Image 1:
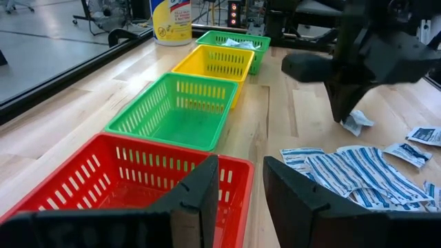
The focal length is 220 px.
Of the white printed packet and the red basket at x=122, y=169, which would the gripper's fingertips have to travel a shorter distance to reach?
The red basket.
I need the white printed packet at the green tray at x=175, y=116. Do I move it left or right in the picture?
Left.
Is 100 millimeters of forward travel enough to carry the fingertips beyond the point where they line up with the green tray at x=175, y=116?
No.
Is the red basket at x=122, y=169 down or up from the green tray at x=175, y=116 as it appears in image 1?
Down.
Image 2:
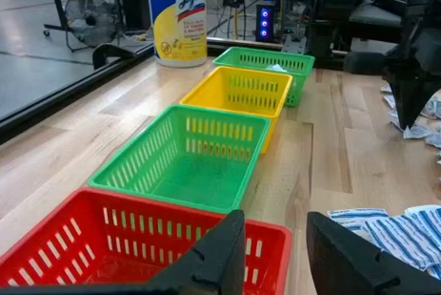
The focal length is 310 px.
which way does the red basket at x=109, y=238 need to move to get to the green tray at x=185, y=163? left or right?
Right.
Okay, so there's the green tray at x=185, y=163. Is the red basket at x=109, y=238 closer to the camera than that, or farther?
Closer.
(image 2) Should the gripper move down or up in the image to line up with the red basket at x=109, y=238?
Down.
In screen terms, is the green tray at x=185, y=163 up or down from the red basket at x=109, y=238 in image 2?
Up.
